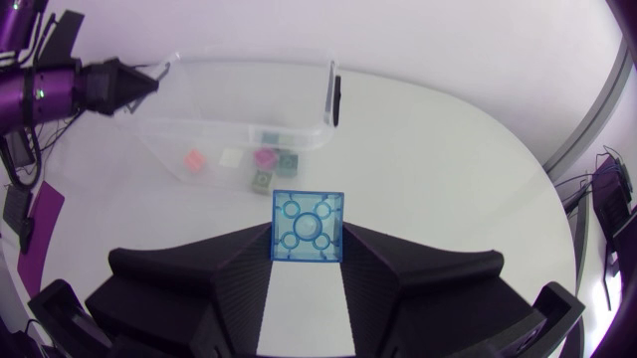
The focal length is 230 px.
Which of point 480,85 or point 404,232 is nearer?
point 404,232

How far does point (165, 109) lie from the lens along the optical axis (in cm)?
31.2

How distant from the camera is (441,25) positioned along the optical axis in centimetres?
41.5

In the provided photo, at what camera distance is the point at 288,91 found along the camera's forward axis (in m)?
0.357

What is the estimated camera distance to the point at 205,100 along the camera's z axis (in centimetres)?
38.3

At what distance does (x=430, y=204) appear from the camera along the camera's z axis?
1.166 feet

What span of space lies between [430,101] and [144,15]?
0.941 meters

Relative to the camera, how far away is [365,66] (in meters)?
0.577

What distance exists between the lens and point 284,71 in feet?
1.078

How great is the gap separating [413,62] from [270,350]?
0.699 metres

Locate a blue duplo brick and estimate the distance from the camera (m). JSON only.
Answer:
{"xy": [308, 228], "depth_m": 0.096}

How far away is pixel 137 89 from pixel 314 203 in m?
0.175

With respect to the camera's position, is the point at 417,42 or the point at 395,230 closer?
the point at 395,230

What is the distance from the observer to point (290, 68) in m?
0.325

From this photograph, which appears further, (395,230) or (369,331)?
(395,230)

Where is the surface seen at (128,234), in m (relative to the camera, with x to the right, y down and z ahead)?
(-0.322, 0.119, 0.296)

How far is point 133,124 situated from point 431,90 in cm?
68.6

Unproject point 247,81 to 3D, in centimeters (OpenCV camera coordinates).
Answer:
(-10.3, -14.3, 34.6)
